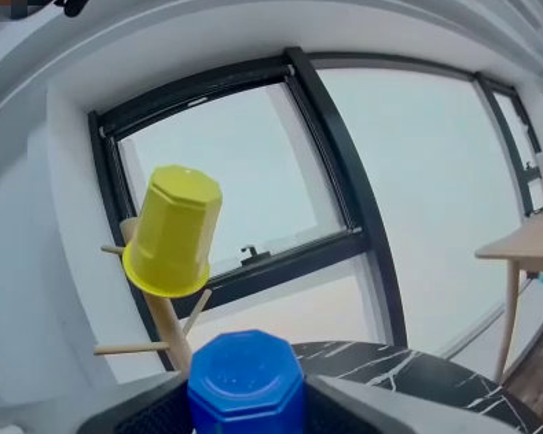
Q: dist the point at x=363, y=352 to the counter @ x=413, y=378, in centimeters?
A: roughly 12.8 cm
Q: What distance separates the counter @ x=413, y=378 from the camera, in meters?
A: The depth is 0.229 m.
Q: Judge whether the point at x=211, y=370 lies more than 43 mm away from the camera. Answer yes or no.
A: yes
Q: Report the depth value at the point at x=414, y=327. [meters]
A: 0.812 m from the camera.
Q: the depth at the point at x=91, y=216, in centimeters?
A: That's 54.1 cm.
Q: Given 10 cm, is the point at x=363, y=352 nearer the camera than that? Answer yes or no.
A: no
